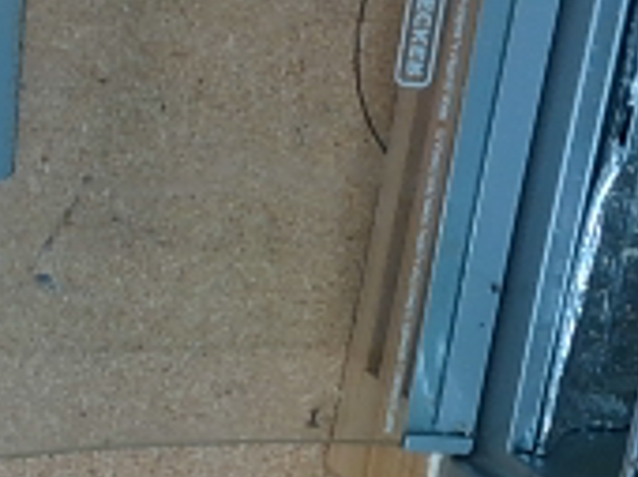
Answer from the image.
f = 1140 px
**Question:** So how much further back is the surface at (302, 366) than the surface at (452, 343), then?
A. 95 mm
B. 151 mm
C. 60 mm
**Answer:** C

**Question:** For the log: distance between the surface at (54, 463) and the surface at (242, 445)?
A. 16 mm
B. 26 mm
C. 70 mm
D. 42 mm
**Answer:** C

**Question:** Estimate depth: the surface at (489, 24).
A. 618 mm
B. 103 mm
C. 188 mm
D. 340 mm
**Answer:** D

**Question:** Distance between the surface at (302, 366) and the surface at (489, 24) please
A. 72 mm
B. 144 mm
**Answer:** B

**Question:** How far are the surface at (452, 343) and the surface at (144, 215) from each other?
A. 108 mm
B. 57 mm
C. 30 mm
**Answer:** A

